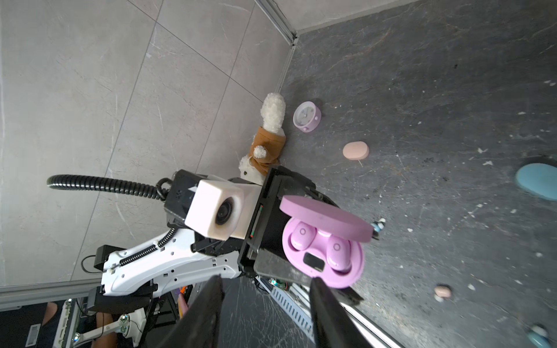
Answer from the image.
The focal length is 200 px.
Operator: What distance is the shut pink case @ column 355, row 150 from the camera at in inches? Digits only.
Robot: 19.2
Operator: What depth would a depth sensor at the camera report for the point at column 447, row 302 in inches? Digits only.
Robot: 13.5
Operator: Which one's further back, the point at column 321, row 140 or the point at column 234, row 39?
Robot: point at column 234, row 39
Operator: What's the range from the camera to the point at column 495, row 300 in inches? Digits only.
Robot: 12.2
